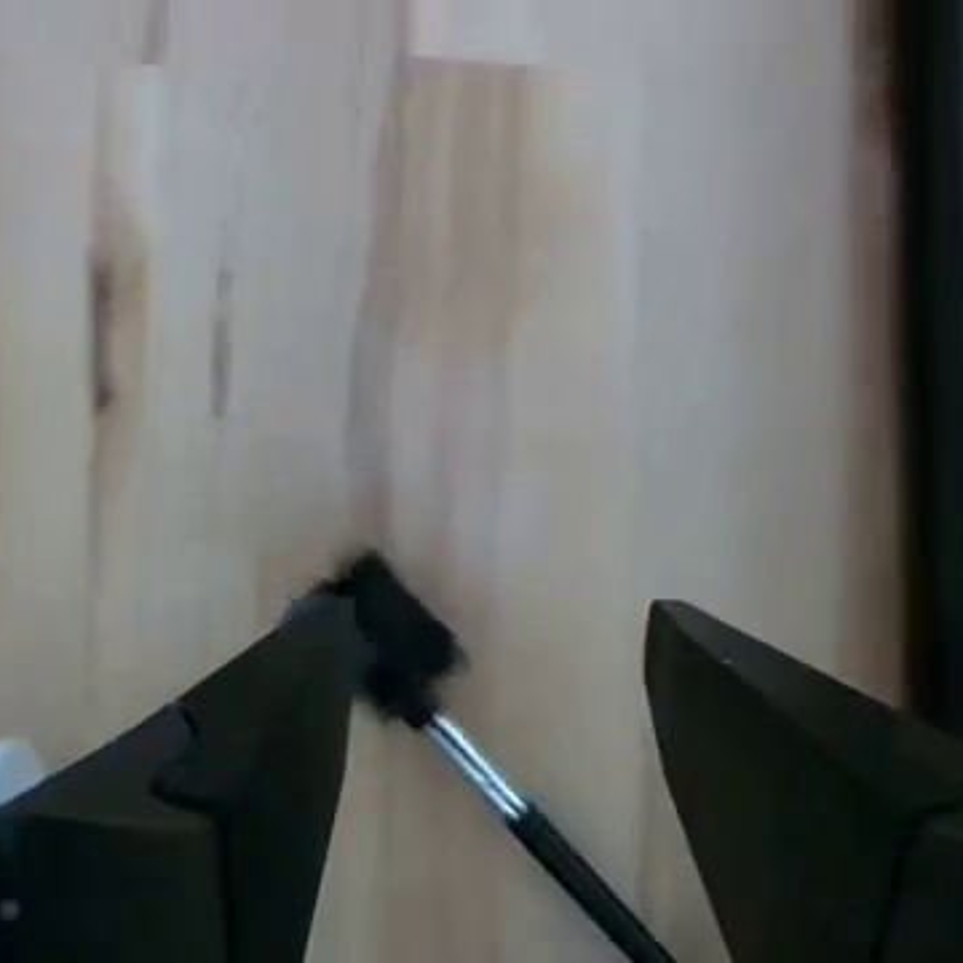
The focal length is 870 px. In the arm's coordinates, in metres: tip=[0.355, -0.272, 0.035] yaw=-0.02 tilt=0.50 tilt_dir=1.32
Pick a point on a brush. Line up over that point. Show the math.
Brush: pixel (410, 640)
Going straight down, the gripper lands at: (451, 621)
Offset right in the picture ~ -0.007 m
Offset up in the picture ~ -0.003 m
Picture right, in the arm's axes = (cos(yaw), sin(yaw)) = (cos(-0.02), sin(-0.02)) = (1.000, -0.020)
Picture up, in the arm's axes = (-sin(yaw), cos(yaw)) = (0.020, 1.000)
Move = offset right * picture right + offset up * picture up = -0.007 * (1.000, -0.020) + (-0.003) * (0.020, 1.000) = (-0.007, -0.003) m
Target = tip + move = (0.355, -0.272) + (-0.007, -0.003) = (0.348, -0.275) m
Length of the move = sqrt((-0.007)**2 + (-0.003)**2) = 0.008 m
Lined up before the move (within 0.02 m)? 0.008 < 0.02, so yes
